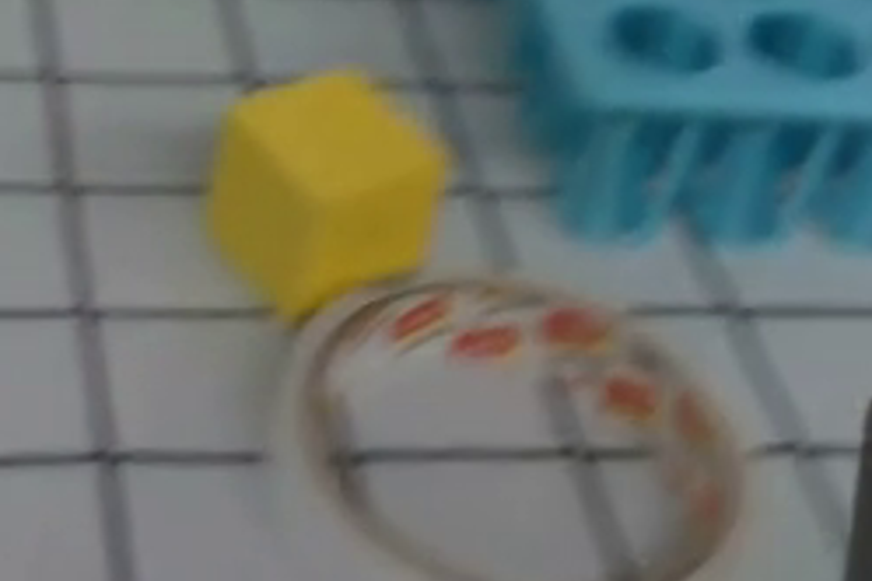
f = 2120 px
open gripper how much for the yellow cube at (327, 180)?
(A) 9 centimetres
(B) 6 centimetres
Answer: (B)
